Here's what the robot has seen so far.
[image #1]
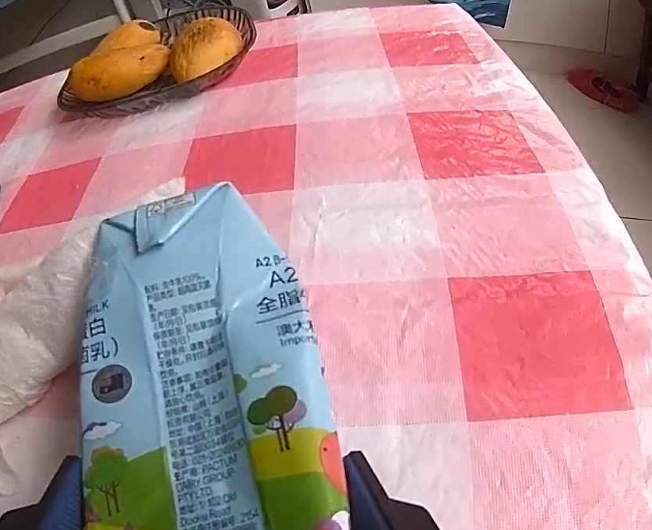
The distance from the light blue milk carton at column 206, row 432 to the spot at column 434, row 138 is 6.9in.
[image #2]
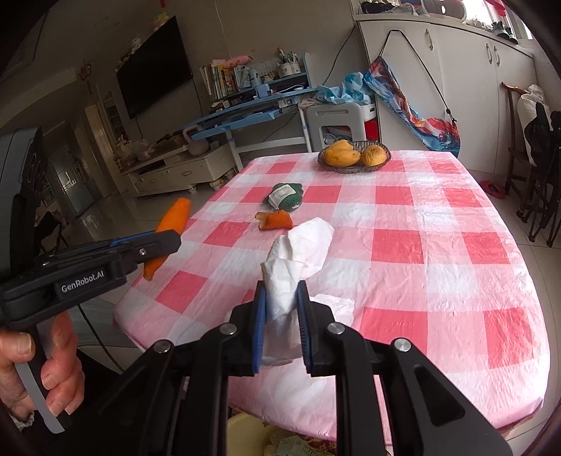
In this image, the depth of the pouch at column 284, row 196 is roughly 11.8in.
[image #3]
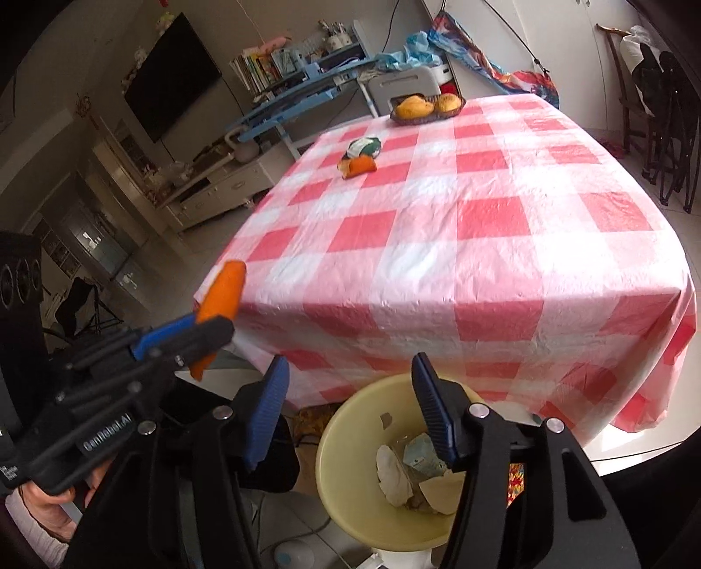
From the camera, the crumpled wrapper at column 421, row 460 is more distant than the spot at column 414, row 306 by 7.0in.
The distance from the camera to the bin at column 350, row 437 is 13.0in.
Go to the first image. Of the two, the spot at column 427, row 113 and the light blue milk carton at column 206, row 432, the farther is the spot at column 427, row 113.
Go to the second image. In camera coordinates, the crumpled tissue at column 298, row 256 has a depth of 4.6in.
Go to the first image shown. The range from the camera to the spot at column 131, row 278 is 4.7in.
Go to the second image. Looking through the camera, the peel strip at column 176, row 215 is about 6.6in away.
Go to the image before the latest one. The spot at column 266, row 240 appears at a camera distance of 10.5in.
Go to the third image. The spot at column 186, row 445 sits 2.5in from the camera.
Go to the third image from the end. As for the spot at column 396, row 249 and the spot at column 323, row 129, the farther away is the spot at column 323, row 129.
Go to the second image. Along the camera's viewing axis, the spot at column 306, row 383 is 4.9in out.
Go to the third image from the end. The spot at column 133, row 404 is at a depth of 3.9in.
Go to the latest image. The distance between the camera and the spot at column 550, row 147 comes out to 8.1in.
